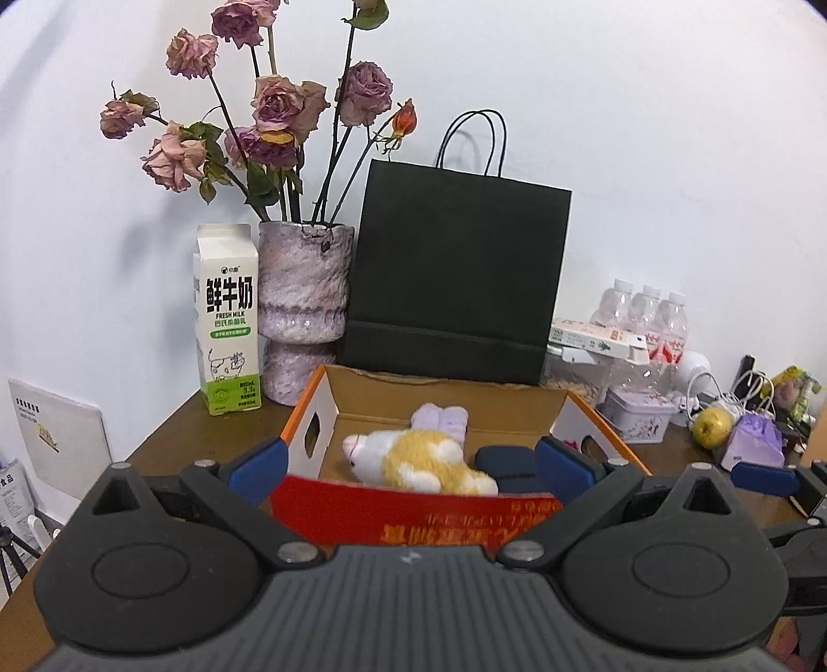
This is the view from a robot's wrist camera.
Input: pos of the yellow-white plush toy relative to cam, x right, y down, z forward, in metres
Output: (0.006, 0.081, 0.263)
